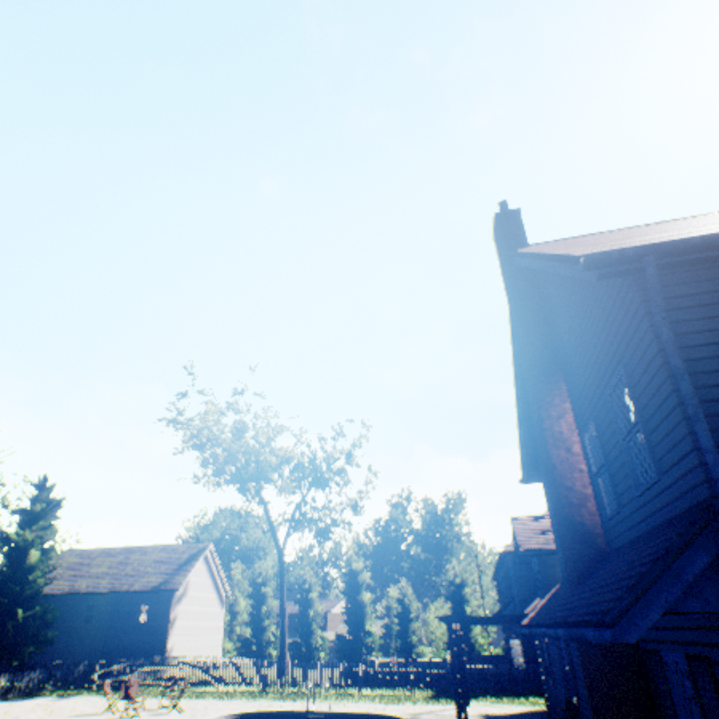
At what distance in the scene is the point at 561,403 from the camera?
10.8m

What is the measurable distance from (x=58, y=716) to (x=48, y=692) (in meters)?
9.86

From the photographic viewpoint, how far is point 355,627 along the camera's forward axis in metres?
54.3

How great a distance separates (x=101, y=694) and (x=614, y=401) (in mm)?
29820

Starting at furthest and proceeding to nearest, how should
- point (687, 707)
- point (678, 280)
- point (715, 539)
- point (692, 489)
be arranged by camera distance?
point (687, 707) → point (678, 280) → point (692, 489) → point (715, 539)

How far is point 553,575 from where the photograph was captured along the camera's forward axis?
1997cm

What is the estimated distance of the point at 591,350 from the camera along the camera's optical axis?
874 cm

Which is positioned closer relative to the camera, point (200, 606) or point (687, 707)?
point (687, 707)

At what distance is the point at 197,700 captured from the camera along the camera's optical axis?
22967 millimetres

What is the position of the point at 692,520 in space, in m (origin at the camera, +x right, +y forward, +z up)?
(3.26, 5.36, -1.60)

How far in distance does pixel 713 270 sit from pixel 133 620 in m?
46.2

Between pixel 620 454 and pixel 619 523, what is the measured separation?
4.36 feet

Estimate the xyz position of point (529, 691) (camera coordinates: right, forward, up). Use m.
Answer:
(8.07, 25.40, -16.06)

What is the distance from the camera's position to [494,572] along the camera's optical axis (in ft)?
137

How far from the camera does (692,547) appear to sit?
5333mm

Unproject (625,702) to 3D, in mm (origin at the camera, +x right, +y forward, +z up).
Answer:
(3961, 8057, -5185)

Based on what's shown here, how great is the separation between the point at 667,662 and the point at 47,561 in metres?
35.5

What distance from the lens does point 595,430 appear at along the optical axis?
9.00 m

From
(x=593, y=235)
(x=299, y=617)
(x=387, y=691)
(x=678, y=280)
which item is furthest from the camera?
(x=299, y=617)

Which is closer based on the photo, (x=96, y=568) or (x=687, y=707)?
(x=687, y=707)

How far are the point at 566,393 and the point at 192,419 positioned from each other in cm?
3732

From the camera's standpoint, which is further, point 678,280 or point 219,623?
point 219,623

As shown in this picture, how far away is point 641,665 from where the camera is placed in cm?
823
